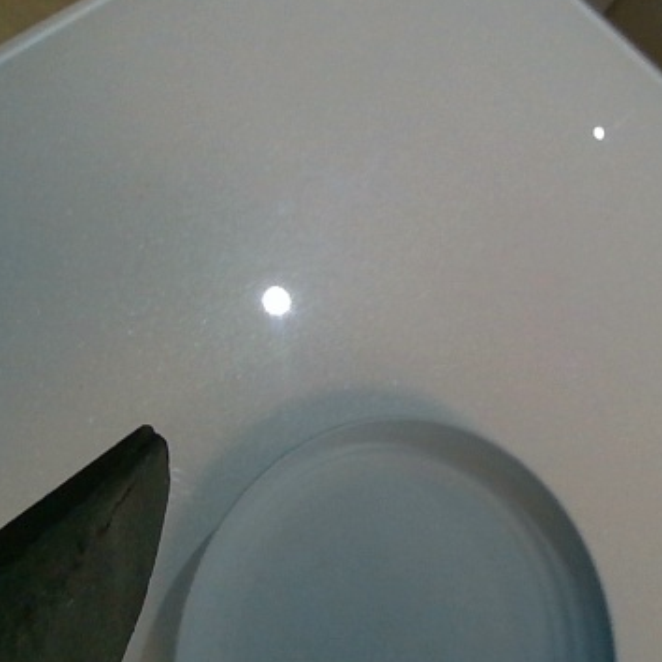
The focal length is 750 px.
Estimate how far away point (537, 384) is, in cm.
42.2
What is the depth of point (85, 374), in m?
0.329
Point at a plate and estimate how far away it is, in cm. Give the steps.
Position in the image: (397, 591)
Edges: (182, 579), (597, 579)
Apparent size = 597 − 182 = 415 px
True size ≈ 19.1 cm
Distance = focal length × true size / apparent size = 750 × 19.1 / 415 = 34.5 cm
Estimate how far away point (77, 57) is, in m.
0.395
